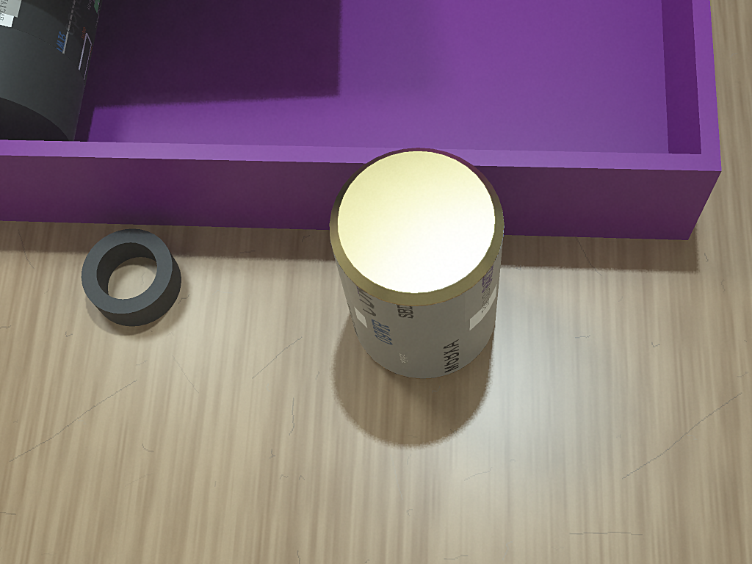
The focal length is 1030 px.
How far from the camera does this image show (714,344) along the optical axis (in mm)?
517

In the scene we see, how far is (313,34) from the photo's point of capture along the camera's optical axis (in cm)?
60.3

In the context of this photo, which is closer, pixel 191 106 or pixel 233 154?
pixel 233 154

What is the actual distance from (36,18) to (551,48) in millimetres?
280

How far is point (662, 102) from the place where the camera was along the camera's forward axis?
569 millimetres

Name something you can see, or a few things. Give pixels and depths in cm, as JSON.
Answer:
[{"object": "can", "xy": [419, 259], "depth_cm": 42.7}]

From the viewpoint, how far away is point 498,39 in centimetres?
59.3

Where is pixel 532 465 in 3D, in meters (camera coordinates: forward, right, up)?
(0.501, 0.076, -0.089)

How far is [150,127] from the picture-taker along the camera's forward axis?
0.587 meters

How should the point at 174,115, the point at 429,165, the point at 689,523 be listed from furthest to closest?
the point at 174,115 > the point at 689,523 > the point at 429,165

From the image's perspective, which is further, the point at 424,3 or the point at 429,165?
the point at 424,3

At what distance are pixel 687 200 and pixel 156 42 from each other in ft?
1.042

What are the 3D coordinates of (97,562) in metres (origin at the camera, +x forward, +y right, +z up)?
(0.498, -0.135, -0.136)

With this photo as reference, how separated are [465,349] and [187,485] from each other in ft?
0.502

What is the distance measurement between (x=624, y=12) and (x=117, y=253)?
1.037 ft

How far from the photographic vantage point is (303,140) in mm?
576

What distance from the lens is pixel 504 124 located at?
571 millimetres

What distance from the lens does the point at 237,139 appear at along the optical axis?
0.580 metres
